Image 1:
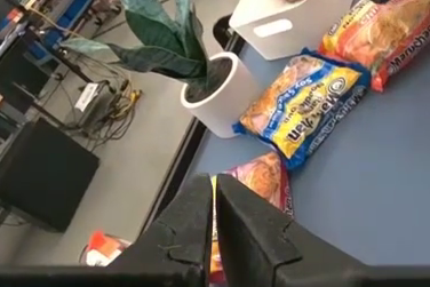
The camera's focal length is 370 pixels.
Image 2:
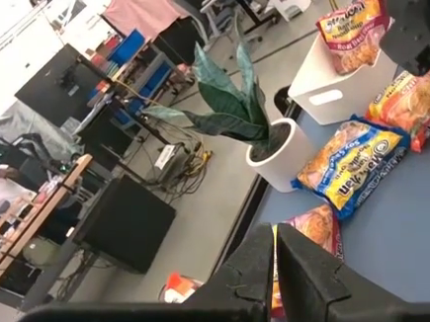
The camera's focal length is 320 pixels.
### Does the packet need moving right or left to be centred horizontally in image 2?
left

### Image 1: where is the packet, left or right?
right

